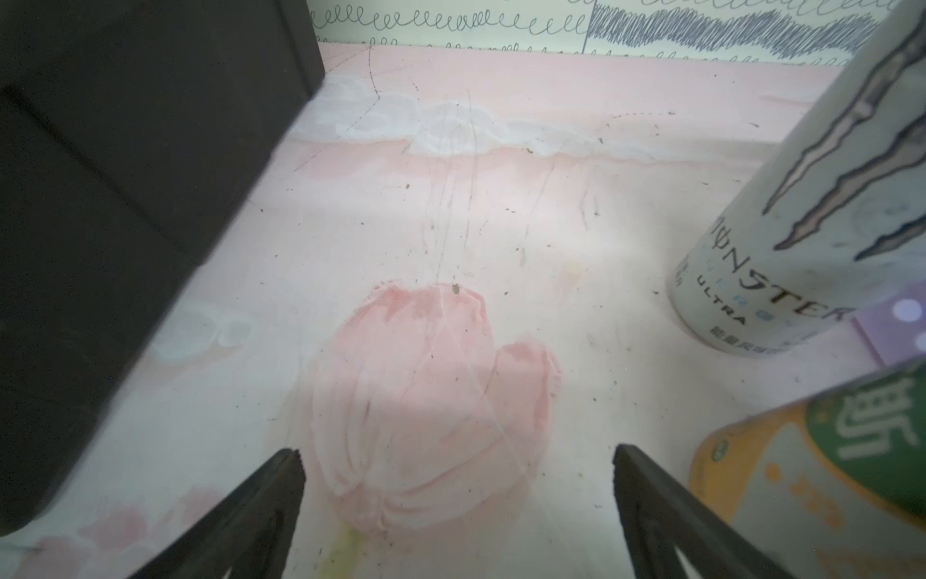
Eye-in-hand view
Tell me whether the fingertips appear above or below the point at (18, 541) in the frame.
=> above
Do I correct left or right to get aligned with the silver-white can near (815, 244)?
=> right
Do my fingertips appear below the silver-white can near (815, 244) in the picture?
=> yes
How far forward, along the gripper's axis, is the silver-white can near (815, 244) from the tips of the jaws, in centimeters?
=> 3.6 centimetres
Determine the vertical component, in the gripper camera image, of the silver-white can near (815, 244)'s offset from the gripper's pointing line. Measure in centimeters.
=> up: 5.1 centimetres
